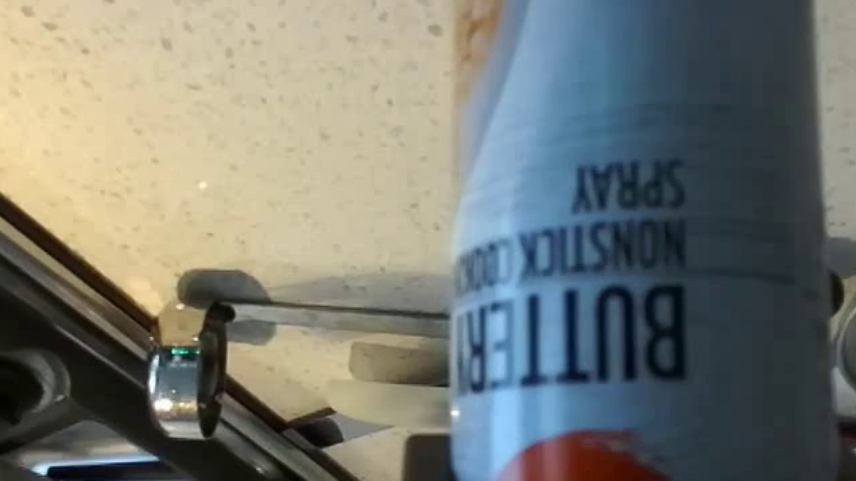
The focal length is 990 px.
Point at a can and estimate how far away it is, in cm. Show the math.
Pixel: (640, 283)
Edges: (454, 302), (828, 294)
Span in pixels = √((828 − 454)² + (302 − 294)²) = 374 px
True span ≈ 5.1 cm
Depth = focal length × true span ÷ span in pixels = 990 × 5.1 ÷ 374 = 13.5 cm
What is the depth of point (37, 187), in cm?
34.0
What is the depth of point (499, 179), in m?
0.137
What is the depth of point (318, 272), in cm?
37.9
